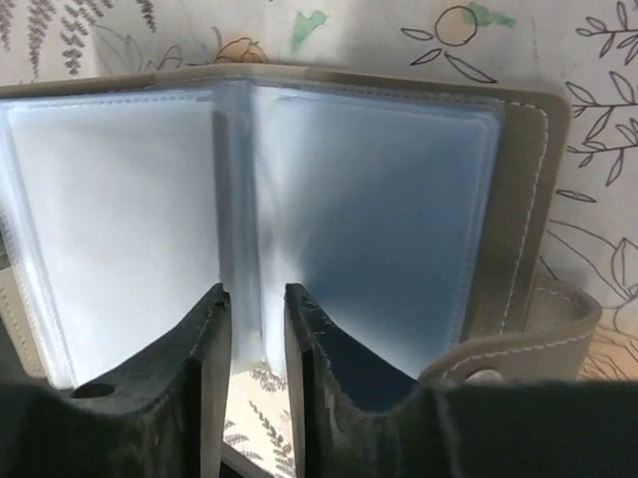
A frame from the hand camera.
closer one? the spot at column 150, row 243 / the spot at column 618, row 180 -> The spot at column 618, row 180 is closer to the camera.
Given 6 cm, is the spot at column 299, row 18 nearer the camera than that? -> no
Where along the depth axis is the spot at column 249, row 85, counting from the camera in cm? -> That's 13.1 cm.
How far off is the spot at column 542, row 57 from whoever took this picture in cm? -> Roughly 10.4 cm from the viewpoint.
camera to the spot at column 621, row 324 distance pls
I need it in cm. -> 11.8 cm or so.
